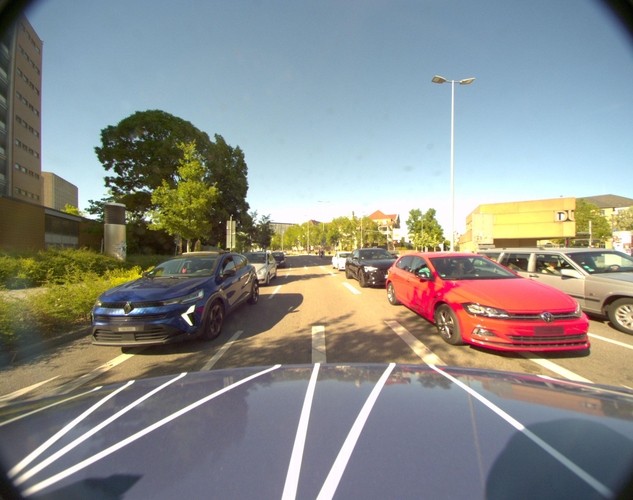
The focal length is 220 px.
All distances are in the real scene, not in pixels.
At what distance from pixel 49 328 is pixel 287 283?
819 centimetres

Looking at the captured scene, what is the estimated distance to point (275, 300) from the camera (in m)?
7.70

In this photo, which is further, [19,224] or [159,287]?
[19,224]

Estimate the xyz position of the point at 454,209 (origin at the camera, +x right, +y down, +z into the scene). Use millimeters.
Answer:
(8618, -2734, 14001)

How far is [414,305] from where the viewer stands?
14.9 ft

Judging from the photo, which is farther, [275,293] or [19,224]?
[19,224]

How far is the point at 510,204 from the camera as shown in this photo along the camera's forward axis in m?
28.9

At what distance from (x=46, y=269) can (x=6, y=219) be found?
9.94m

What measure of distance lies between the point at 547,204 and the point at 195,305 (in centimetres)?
3895

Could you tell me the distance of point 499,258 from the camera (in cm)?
628

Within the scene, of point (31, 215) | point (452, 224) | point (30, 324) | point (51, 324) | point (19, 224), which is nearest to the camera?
point (30, 324)

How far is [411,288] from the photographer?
4.71 m

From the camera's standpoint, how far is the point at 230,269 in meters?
6.44

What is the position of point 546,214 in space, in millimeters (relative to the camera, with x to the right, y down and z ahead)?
(28173, -4593, 27325)

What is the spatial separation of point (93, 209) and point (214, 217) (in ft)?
40.1

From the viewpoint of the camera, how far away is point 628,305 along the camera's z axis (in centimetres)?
357

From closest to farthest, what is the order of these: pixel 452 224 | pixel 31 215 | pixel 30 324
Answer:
pixel 30 324 < pixel 452 224 < pixel 31 215

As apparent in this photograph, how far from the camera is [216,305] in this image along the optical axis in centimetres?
422

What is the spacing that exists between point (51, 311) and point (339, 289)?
26.2ft

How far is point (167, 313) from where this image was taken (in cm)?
328

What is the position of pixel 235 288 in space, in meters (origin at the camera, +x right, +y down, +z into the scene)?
(-1.89, 0.84, 5.13)

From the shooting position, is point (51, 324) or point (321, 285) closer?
point (51, 324)

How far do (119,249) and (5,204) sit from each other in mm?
8837
